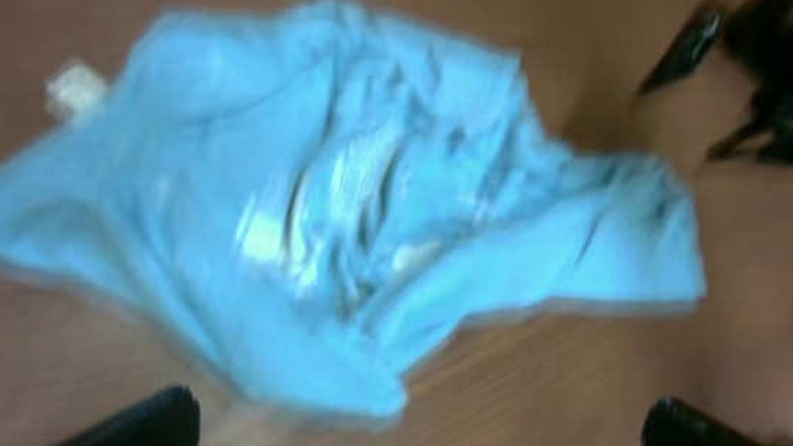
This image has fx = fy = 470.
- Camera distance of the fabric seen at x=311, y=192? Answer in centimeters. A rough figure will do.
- 35 centimeters
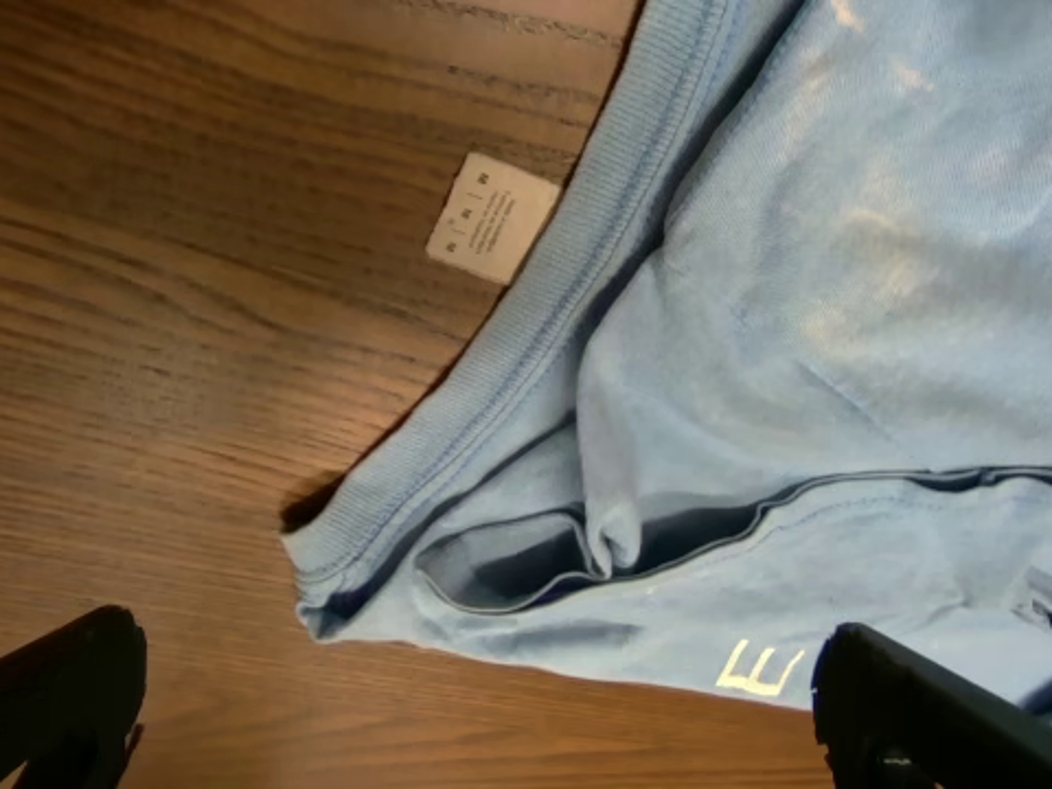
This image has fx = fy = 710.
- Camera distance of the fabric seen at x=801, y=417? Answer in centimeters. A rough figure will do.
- 20 centimeters
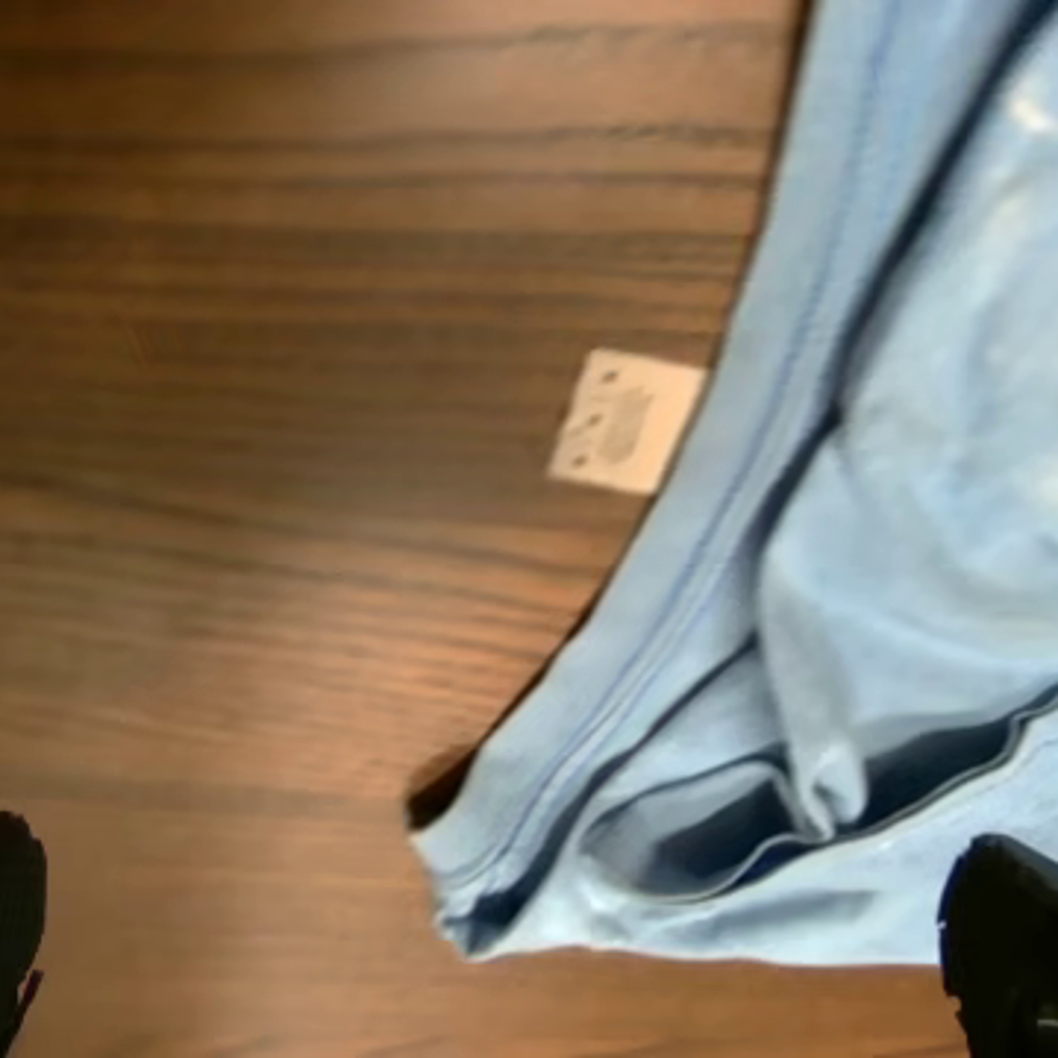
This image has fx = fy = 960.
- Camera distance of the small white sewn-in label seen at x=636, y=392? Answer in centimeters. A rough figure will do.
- 18 centimeters
